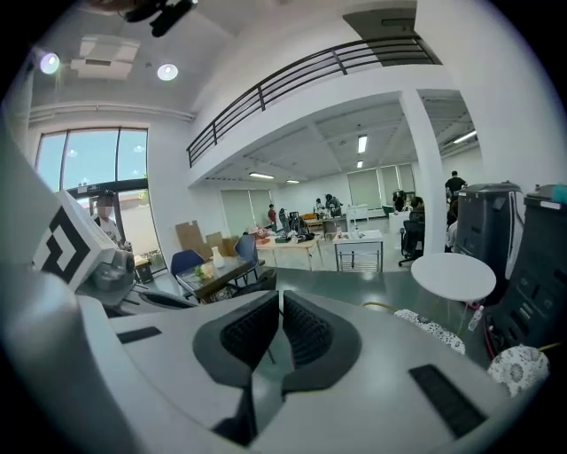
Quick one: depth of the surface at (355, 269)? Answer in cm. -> 197 centimeters
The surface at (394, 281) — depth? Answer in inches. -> 52 inches
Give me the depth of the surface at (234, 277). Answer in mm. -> 1102 millimeters
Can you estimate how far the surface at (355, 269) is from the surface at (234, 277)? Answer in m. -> 1.85 meters
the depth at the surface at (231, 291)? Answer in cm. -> 140 centimeters
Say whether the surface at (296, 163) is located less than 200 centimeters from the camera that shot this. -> no
